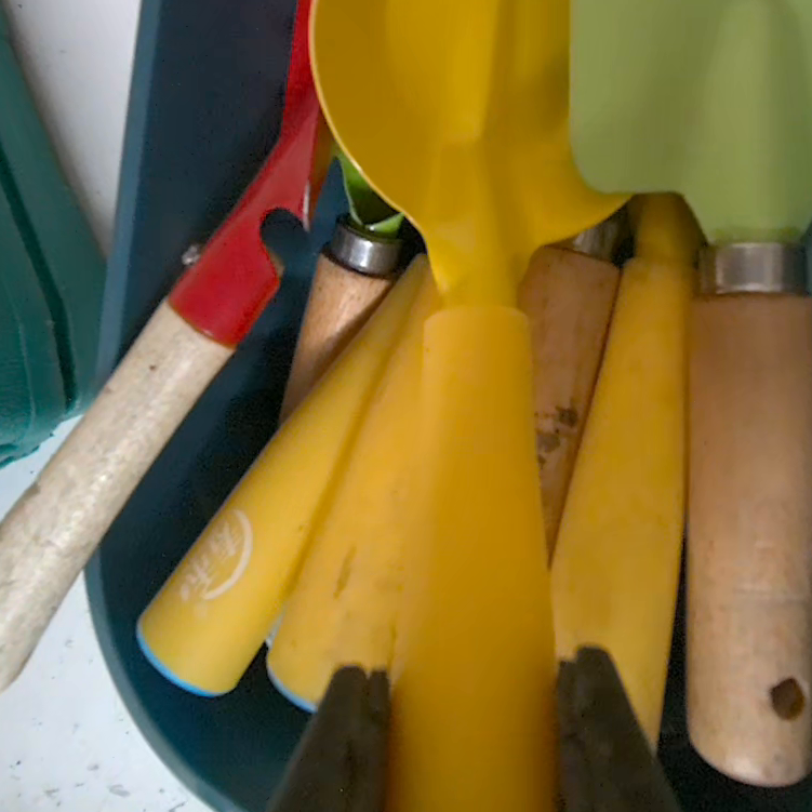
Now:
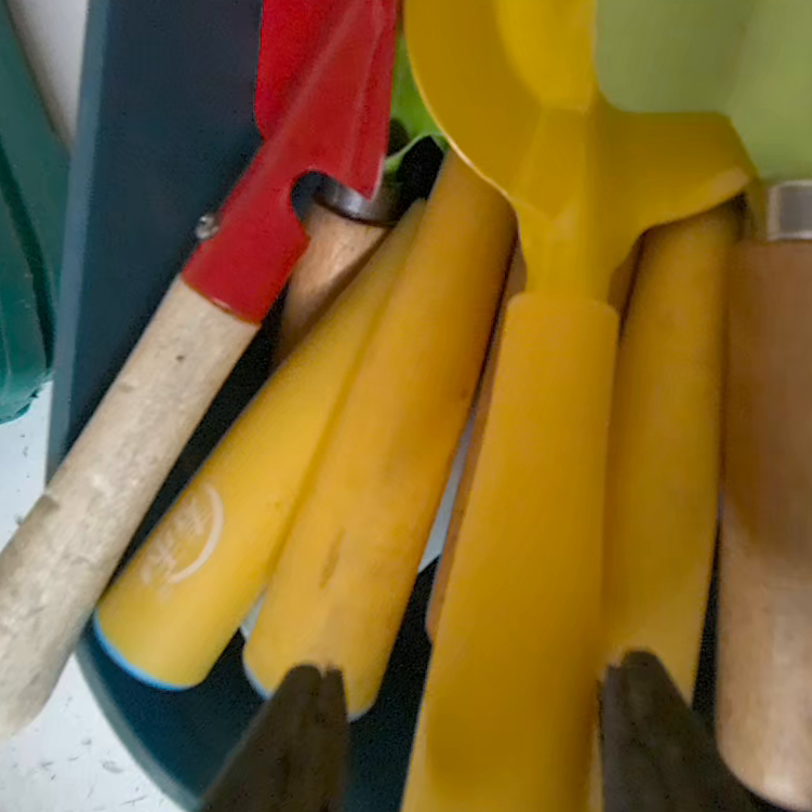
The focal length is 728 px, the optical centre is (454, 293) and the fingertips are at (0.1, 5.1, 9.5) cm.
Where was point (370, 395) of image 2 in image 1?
[378, 428]
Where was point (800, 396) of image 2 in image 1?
[746, 424]
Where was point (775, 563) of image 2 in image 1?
[729, 568]
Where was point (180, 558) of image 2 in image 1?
[214, 577]
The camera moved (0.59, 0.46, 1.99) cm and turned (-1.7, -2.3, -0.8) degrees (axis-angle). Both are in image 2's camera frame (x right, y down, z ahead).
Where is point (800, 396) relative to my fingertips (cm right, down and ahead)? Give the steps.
Same point in image 1: (746, 424)
Lens distortion: small
With the camera's turn undone = (746, 424) rotated by (1.7, 2.3, 0.8) degrees = (777, 408)
Parallax in x = 777 - 800 = -23 px
Pixels from centre = 777 - 454 = 323 px
Depth = (focal length * move right - pixels from centre * move ahead) / parallax = (728 * 0.59 - 323 * 1.99) / (-23) = (429.52 - 642.77) / (-23) = -213.25 / (-23) = 9.3 cm
Right of the camera = (x - centre x) * depth / focal length = (800 - 454) * 9.3 / 728 = 4.4 cm
Down from the camera = (y - centre y) * depth / focal length = (396 - 293) * 9.3 / 728 = 1.3 cm
From the fingertips = (right, down, depth) - fingertips = (4.4, 1.3, 9.3) - (0.1, 5.1, 9.5) = (4.3, -3.8, -0.2) cm
Is that point where the fingertips would close? no
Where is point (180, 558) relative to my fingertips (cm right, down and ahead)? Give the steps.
Same point in image 1: (214, 577)
Lens distortion: small
With the camera's turn undone = (214, 577) rotated by (1.7, 2.3, 0.8) degrees = (245, 546)
Parallax in x = 245 - 180 = 65 px
Pixels from centre = 245 - 454 = -209 px
Depth = (focal length * move right - pixels from centre * move ahead) / parallax = (728 * 0.59 - (-209) * 1.99) / 65 = (429.52 - (-415.91)) / 65 = 845.43 / 65 = 13.0 cm
Right of the camera ≈ -4.9 cm
Down from the camera ≈ 4.4 cm
From the fingertips = (right, down, depth) - fingertips = (-4.9, 4.4, 13.0) - (0.1, 5.1, 9.5) = (-5.0, -0.7, 3.5) cm
Is that point where the fingertips would close? no
